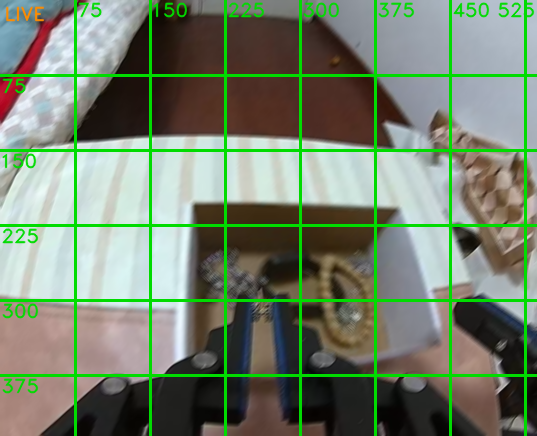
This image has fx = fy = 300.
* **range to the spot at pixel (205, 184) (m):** 0.31
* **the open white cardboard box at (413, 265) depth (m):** 0.22
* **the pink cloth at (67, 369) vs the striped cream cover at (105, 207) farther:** striped cream cover
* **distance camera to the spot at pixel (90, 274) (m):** 0.23
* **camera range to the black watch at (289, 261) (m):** 0.24
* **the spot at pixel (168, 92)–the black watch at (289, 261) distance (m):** 1.16
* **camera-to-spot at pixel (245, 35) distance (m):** 1.60
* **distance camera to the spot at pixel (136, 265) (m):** 0.25
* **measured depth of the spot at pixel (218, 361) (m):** 0.07
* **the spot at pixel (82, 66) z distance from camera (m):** 0.42
